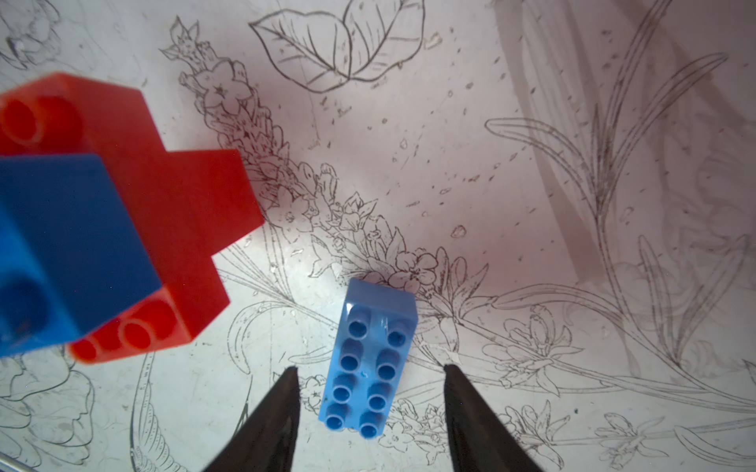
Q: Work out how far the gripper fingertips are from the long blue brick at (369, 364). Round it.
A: Around 2 centimeters.
